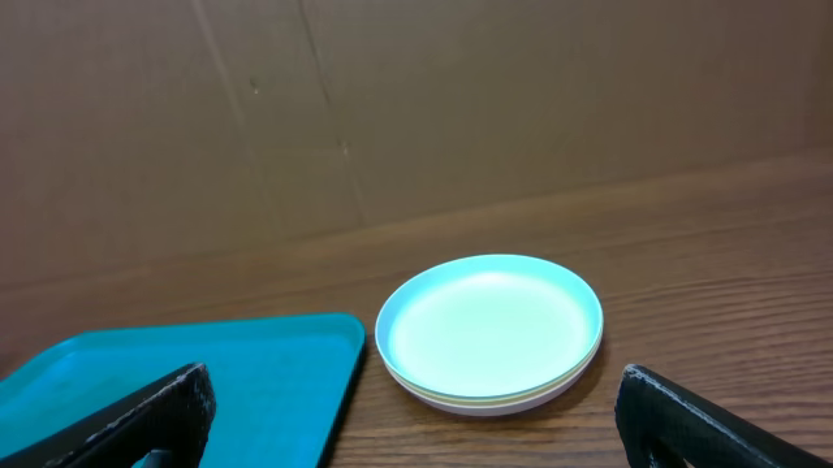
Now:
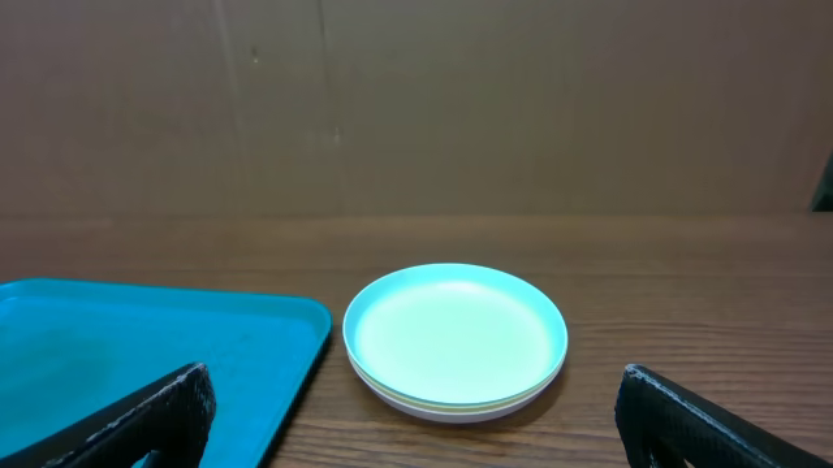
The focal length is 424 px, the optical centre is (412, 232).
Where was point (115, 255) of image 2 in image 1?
[156, 299]
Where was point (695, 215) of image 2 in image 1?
[724, 165]
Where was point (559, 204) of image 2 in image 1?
[578, 179]
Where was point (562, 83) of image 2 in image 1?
[560, 56]
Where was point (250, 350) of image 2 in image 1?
[291, 371]
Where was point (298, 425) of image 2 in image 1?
[346, 438]
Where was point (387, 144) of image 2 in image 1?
[395, 149]
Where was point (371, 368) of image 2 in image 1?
[408, 372]
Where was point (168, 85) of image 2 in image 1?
[179, 130]
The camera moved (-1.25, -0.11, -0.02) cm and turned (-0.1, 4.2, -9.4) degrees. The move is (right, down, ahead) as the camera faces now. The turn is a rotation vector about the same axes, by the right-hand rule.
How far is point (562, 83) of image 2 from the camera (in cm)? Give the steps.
Same point in image 1: (560, 56)
Lens distortion: small
Without the rotation = (560, 56) rotated by (0.1, -4.2, 9.4) degrees = (552, 83)
Parallax in x = 552 - 562 = -10 px
Pixels from centre = 552 - 412 = 140 px
Depth = (focal length * move right - pixels from centre * move ahead) / parallax = (424 * (-1.25) - 140 * (-0.02)) / (-10) = (-530 - (-2.8)) / (-10) = -527.2 / (-10) = 52.7 cm
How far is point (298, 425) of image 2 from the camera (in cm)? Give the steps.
Same point in image 1: (346, 438)
Lens distortion: small
Without the rotation = (346, 438) rotated by (0.1, -4.2, 9.4) degrees = (280, 424)
Parallax in x = 280 - 298 = -18 px
Pixels from centre = 280 - 412 = -132 px
Depth = (focal length * move right - pixels from centre * move ahead) / parallax = (424 * (-1.25) - (-132) * (-0.02)) / (-18) = (-530 - 2.64) / (-18) = -532.64 / (-18) = 29.6 cm
